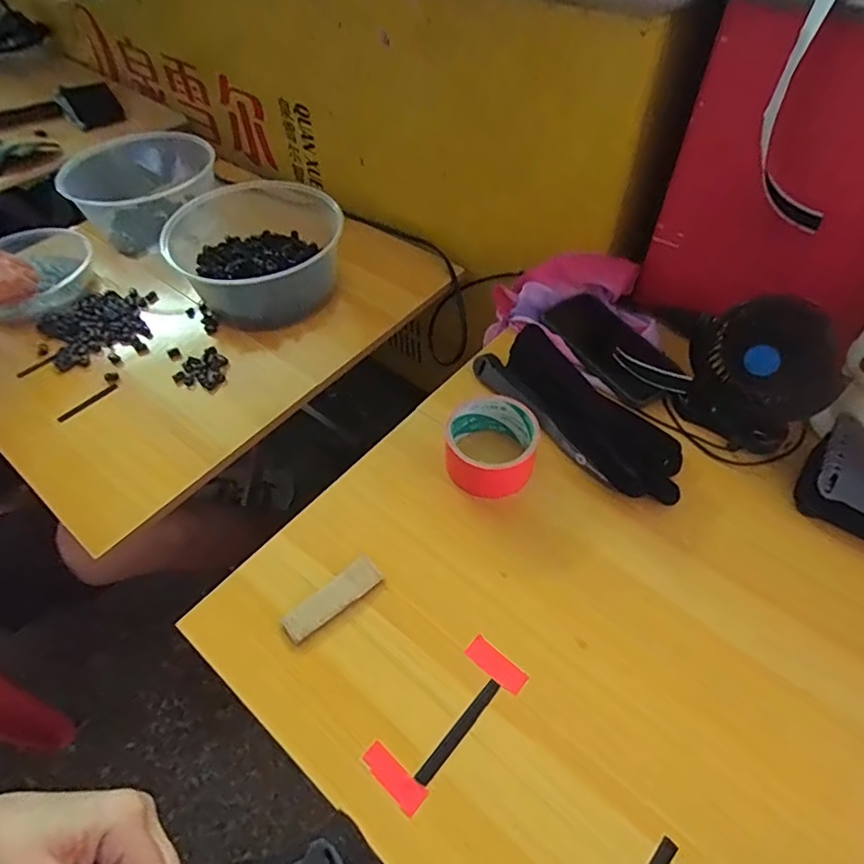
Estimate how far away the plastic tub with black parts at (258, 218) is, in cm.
74.6
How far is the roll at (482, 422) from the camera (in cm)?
50.1
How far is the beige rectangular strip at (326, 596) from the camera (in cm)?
43.7
